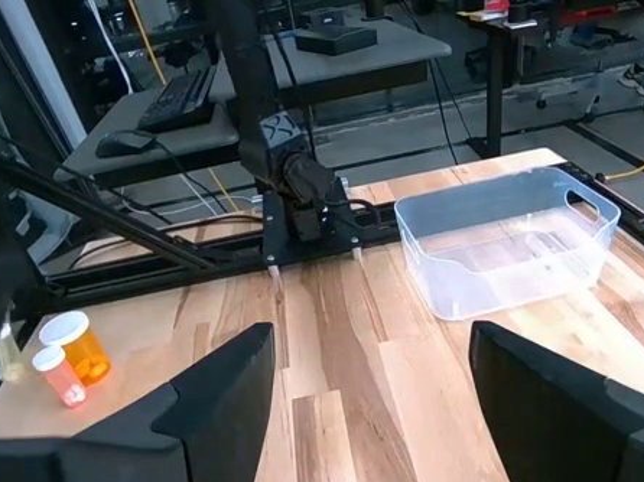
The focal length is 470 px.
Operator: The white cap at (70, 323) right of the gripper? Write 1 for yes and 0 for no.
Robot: 0
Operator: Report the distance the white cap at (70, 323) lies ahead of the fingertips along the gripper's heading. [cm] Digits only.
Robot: 30.8
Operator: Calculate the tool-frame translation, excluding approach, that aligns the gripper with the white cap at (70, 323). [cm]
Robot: left: 27.0, down: 16.4
